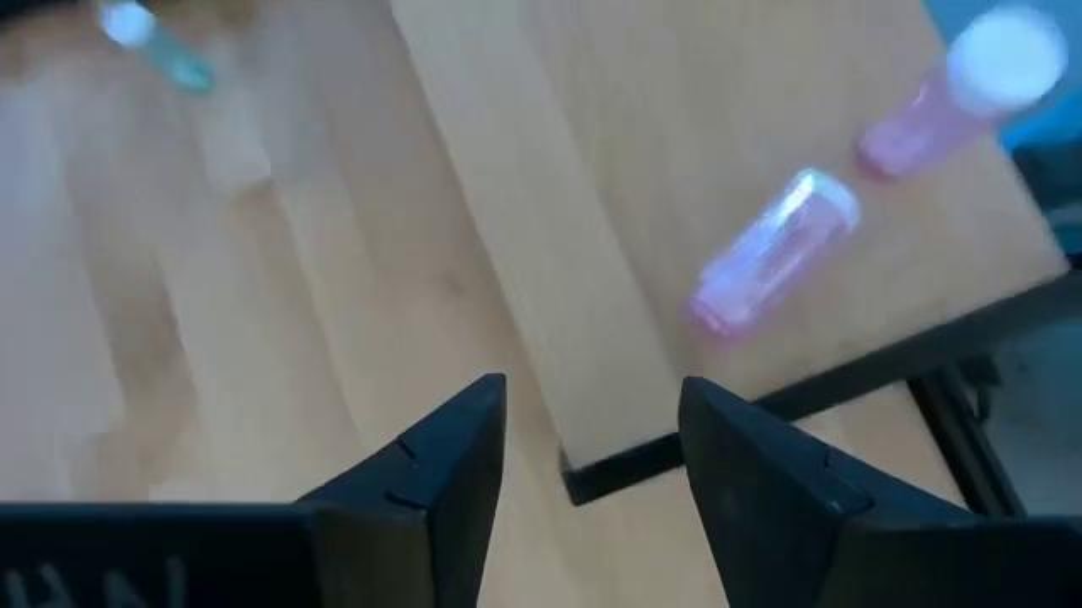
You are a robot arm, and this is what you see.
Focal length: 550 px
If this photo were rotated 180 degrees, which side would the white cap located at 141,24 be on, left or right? right
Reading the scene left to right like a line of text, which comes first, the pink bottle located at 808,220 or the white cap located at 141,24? the white cap
